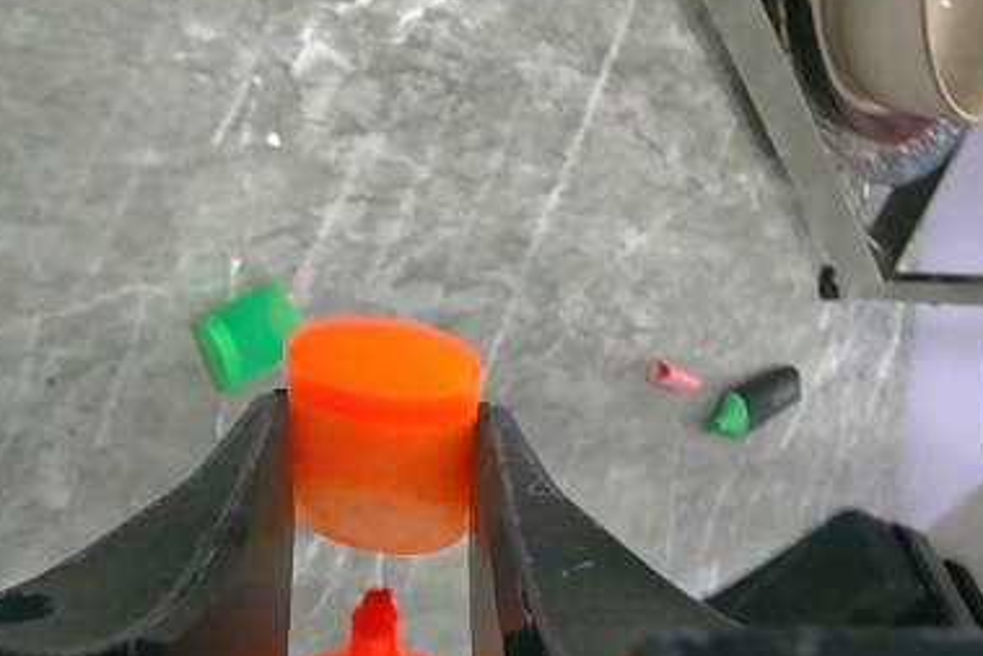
To push the orange cap at x=382, y=423 closer to the pink cap at x=673, y=372, which way in the camera image should the gripper shove it, left or right?
=> Right.
Pulling the pink cap at x=673, y=372 toward the side edge of the photo it's closest to: left or right?
=> Right.
If the image is split into two equal columns numbered 0 and 1 from the right, which holds the green cap at x=245, y=338, column 0 or column 1?
=> Column 1.
Would a depth camera at this viewpoint give the pink cap at x=673, y=372 a lesser depth reading than the orange cap at x=382, y=423?
=> No.
Would a stick that only spans the distance from the camera to the orange cap at x=382, y=423 be long enough to touch the pink cap at x=673, y=372 from the camera?
=> No.
